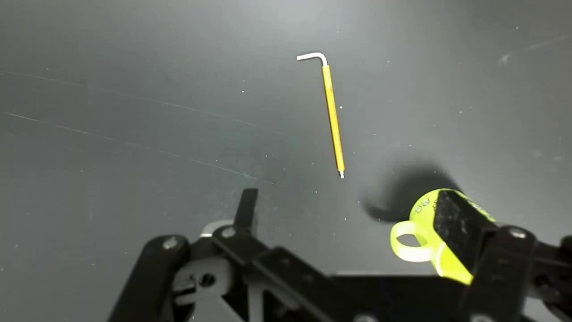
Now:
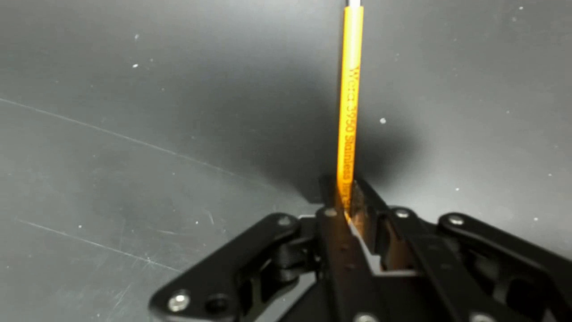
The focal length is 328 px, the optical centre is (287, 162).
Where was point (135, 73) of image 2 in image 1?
[244, 95]
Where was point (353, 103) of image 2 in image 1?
[332, 100]
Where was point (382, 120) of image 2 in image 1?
[341, 107]
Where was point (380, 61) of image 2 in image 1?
[338, 85]
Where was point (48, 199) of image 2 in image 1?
[204, 149]
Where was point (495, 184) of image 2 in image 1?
[391, 132]
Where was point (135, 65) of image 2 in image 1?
[242, 91]
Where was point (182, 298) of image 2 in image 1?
on the gripper
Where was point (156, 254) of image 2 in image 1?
[249, 172]
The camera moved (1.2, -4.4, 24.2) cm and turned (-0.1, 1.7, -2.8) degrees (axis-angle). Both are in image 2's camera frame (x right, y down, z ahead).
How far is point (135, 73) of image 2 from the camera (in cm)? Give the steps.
Match in image 1: (244, 95)
Lens distortion: small
Corrected for the turn = (244, 95) rotated by (0.1, -1.7, 2.8) degrees = (237, 92)
Shift in x = 237 - 135 = 102 px
Pixels from centre = 237 - 287 = -50 px
Depth = (focal length * move right - pixels from centre * move ahead) / shift = (328 * 1.2 - (-50) * 24.2) / 102 = (393.6 - (-1210)) / 102 = 1603.6 / 102 = 15.7 cm
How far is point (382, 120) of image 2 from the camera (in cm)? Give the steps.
Match in image 1: (341, 107)
Lens distortion: small
Corrected for the turn = (341, 107) rotated by (0.1, -1.7, 2.8) degrees = (334, 109)
Shift in x = 334 - 382 = -48 px
Pixels from centre = 334 - 287 = 47 px
Depth = (focal length * move right - pixels from centre * move ahead) / shift = (328 * 1.2 - 47 * 24.2) / (-48) = (393.6 - 1137.4) / (-48) = -743.8 / (-48) = 15.5 cm
